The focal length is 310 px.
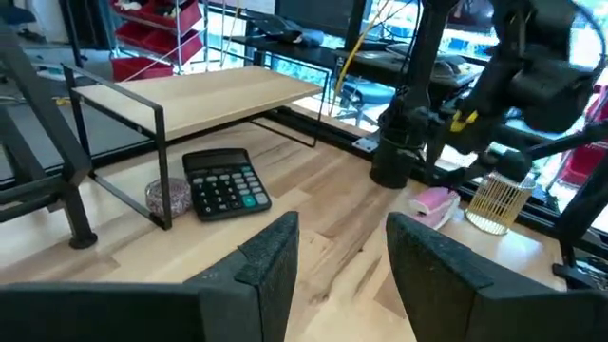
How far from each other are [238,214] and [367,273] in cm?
21.4

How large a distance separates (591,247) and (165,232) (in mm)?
735

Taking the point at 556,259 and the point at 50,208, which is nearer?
the point at 50,208

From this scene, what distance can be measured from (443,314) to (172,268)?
389mm

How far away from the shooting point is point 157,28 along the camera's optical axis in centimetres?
350.3

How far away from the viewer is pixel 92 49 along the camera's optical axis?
11.931 ft

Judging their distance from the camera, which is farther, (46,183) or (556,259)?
(556,259)

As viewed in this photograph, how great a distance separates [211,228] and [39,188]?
0.213 meters

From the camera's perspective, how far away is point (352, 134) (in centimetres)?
85.5

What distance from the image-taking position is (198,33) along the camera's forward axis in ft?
11.569

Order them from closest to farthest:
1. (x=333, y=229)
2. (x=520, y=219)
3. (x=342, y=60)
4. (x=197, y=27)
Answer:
(x=333, y=229), (x=520, y=219), (x=342, y=60), (x=197, y=27)

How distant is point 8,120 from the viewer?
39.1cm

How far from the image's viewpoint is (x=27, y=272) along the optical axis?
35.1 cm

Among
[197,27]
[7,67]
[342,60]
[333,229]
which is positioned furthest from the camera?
[197,27]

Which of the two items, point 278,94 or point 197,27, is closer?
point 278,94

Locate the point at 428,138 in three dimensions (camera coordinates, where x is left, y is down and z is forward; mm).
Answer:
(-195, -57, 491)

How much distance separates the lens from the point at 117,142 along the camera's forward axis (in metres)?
0.604

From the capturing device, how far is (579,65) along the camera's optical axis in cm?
35.5

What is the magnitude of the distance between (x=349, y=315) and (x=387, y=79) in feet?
3.447

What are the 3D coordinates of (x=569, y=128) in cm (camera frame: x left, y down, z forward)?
(-31.0, -5.3, 35.8)

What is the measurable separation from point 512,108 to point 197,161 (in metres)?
0.489

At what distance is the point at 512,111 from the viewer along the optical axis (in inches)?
16.96

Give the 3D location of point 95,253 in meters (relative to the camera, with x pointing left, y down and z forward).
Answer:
(0.272, 0.102, 0.391)
